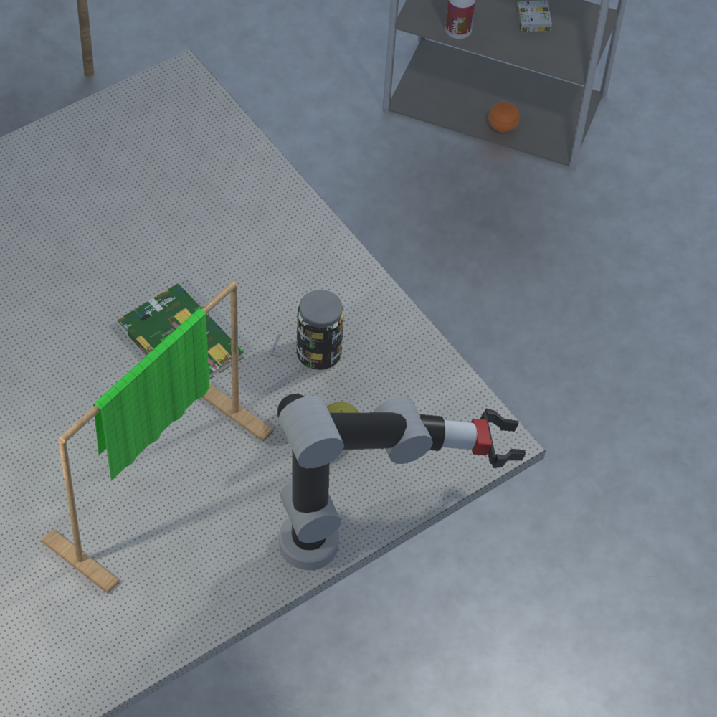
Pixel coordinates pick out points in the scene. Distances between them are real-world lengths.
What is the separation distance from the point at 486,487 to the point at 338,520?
349 millimetres

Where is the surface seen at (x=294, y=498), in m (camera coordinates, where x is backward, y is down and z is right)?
(-3.367, 0.239, -0.110)

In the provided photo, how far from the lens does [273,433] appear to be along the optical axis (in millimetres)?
3662

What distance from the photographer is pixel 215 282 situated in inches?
151.94

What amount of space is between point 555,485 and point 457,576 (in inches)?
13.65

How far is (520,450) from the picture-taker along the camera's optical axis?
3.49 meters

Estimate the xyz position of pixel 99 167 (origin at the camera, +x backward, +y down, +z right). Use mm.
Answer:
(-4018, -389, -528)

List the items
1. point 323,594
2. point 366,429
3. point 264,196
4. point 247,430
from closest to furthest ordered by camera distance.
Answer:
point 366,429, point 247,430, point 264,196, point 323,594

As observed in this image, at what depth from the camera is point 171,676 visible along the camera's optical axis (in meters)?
3.37

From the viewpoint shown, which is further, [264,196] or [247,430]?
[264,196]

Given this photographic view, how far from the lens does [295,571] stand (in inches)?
137.57

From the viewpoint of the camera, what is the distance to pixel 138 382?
3251 millimetres

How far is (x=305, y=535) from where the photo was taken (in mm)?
3400

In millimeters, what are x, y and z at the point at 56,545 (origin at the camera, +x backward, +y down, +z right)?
(-3491, 330, -535)

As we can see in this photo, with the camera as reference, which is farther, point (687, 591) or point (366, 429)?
point (687, 591)

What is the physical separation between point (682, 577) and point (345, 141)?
152.9 cm

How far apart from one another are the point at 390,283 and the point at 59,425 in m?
0.71

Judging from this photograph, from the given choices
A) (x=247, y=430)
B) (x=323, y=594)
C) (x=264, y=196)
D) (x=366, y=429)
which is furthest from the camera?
(x=323, y=594)

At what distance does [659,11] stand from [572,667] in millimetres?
2114

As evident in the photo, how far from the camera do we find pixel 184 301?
3.81m

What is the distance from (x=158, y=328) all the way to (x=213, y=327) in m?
0.10

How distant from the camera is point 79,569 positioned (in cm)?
346.7

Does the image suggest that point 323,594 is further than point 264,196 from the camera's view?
Yes
